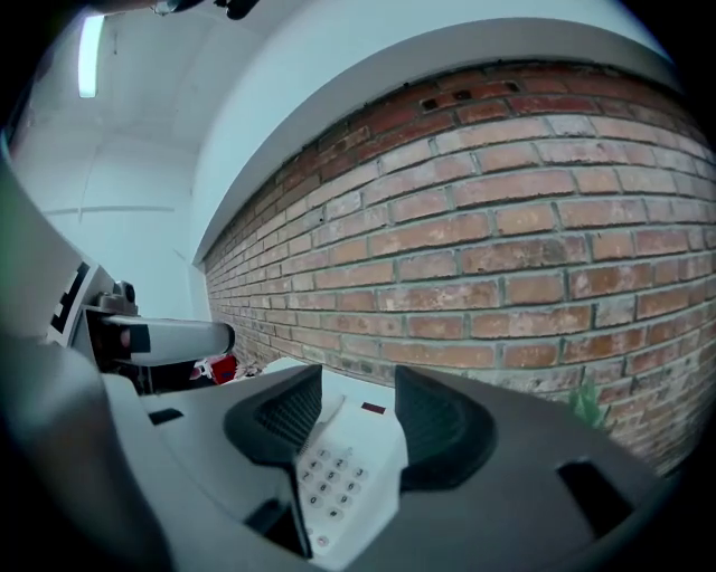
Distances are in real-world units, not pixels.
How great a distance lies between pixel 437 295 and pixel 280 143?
0.550m

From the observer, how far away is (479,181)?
8.86 inches

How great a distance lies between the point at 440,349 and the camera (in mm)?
291

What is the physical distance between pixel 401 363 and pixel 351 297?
18.6 cm

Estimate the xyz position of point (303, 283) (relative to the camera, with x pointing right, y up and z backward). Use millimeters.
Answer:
(-161, 1, -490)

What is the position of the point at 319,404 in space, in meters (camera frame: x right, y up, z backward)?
(-0.025, -0.079, -0.095)

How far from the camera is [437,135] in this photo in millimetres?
246

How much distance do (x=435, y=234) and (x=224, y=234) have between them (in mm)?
1260

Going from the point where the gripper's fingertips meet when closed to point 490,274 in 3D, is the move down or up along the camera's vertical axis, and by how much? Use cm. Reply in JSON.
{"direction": "up", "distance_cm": 6.8}

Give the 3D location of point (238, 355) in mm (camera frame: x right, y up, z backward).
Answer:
(-849, -517, -1004)

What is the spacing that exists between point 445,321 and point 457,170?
0.902 ft

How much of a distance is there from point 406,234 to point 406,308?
14.6 centimetres

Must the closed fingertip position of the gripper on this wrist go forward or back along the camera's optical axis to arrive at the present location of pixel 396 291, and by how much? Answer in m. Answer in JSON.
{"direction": "forward", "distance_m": 0.224}

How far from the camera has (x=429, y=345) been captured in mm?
303

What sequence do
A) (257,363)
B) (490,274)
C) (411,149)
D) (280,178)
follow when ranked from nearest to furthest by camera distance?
(490,274), (411,149), (280,178), (257,363)

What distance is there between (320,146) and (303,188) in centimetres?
13.4

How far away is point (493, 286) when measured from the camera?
233 mm

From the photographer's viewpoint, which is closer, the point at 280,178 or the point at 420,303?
the point at 420,303

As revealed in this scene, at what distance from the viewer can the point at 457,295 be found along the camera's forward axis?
26.9 cm

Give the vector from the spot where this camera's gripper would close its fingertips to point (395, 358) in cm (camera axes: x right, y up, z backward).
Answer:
(8.9, -11.0, -23.9)

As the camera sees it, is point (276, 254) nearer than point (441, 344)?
No

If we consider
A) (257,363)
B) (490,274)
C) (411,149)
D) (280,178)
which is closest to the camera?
(490,274)

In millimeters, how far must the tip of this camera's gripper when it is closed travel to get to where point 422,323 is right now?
241

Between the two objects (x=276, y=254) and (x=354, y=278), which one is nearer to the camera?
(x=354, y=278)

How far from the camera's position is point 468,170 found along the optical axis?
23.2cm

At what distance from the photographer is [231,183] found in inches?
18.66

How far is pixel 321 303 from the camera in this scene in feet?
1.488
